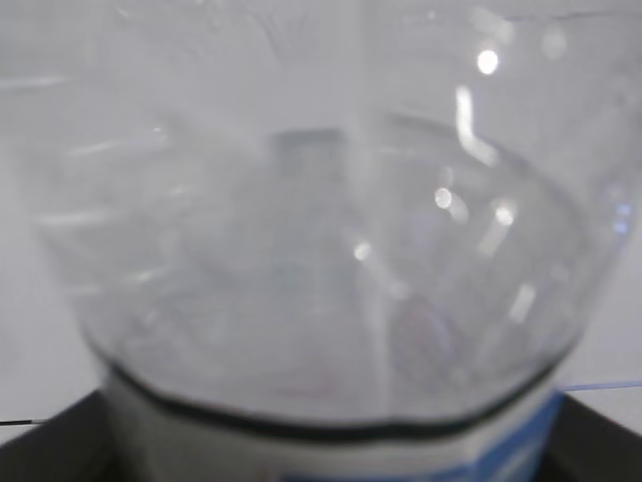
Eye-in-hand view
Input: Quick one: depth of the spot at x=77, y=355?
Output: about 18 inches
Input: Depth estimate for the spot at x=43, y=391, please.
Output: about 17 inches
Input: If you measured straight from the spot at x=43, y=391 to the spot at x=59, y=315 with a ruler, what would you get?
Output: about 3 inches
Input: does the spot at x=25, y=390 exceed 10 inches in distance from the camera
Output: yes
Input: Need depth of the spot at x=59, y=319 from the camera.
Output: about 18 inches
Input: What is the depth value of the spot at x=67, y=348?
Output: about 18 inches
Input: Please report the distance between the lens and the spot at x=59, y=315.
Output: about 18 inches
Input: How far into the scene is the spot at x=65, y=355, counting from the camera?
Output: about 18 inches
